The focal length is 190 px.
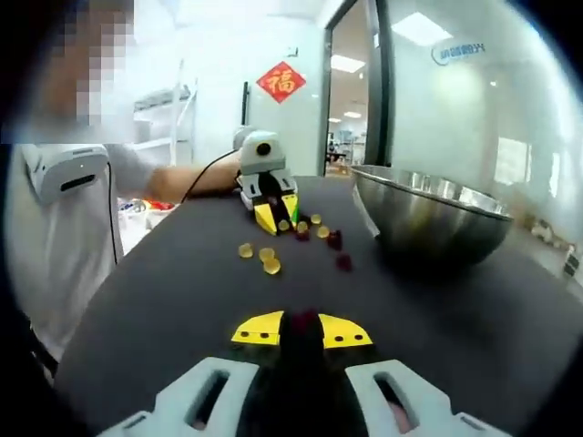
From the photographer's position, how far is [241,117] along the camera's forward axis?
1521mm

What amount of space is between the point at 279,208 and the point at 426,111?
670 millimetres

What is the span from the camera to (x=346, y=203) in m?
0.392

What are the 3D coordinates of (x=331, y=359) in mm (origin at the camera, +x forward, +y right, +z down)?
(63, 13, 55)

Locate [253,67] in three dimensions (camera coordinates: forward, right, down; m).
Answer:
(1.354, -0.444, -1.491)

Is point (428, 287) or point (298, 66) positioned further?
point (298, 66)

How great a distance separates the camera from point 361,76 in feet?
5.122

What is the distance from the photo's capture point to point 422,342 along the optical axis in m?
0.094

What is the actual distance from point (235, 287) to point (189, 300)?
0.041 meters

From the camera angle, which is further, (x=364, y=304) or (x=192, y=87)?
(x=192, y=87)

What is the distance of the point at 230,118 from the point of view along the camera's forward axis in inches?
61.31

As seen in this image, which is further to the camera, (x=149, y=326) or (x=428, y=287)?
(x=428, y=287)

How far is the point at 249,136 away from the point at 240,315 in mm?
261

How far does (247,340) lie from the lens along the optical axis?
0.242ft

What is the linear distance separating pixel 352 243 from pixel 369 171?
95 millimetres

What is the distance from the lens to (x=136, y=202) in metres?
1.492

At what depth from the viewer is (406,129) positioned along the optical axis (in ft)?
2.111

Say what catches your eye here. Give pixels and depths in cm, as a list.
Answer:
- bowl (428, 218): 11.9 cm
- yellow candies (266, 258): 18.2 cm
